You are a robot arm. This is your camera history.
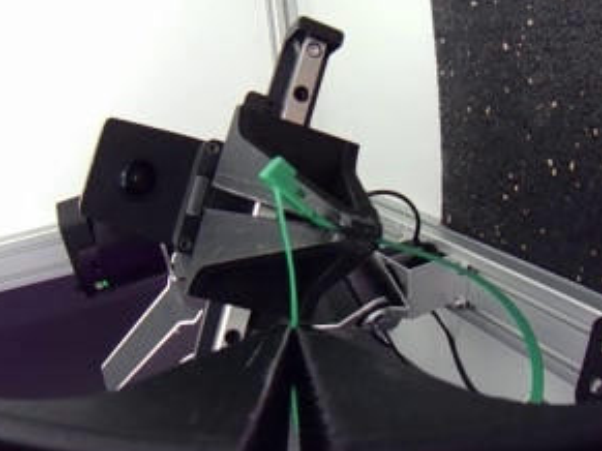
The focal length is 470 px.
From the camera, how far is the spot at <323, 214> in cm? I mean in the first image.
10.5cm or so.

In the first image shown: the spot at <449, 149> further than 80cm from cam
No

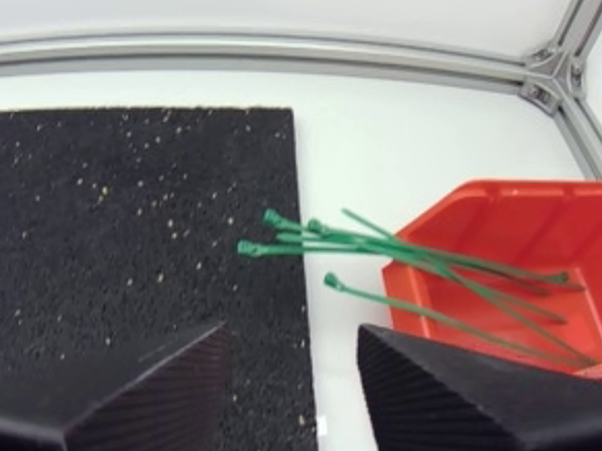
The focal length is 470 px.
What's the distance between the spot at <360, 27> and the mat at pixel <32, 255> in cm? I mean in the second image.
approx 44.5cm

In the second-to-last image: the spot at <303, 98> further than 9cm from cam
Yes

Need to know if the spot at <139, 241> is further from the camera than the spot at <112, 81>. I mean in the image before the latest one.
No

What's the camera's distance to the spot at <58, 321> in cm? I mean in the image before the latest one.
Estimated at 248.5cm.

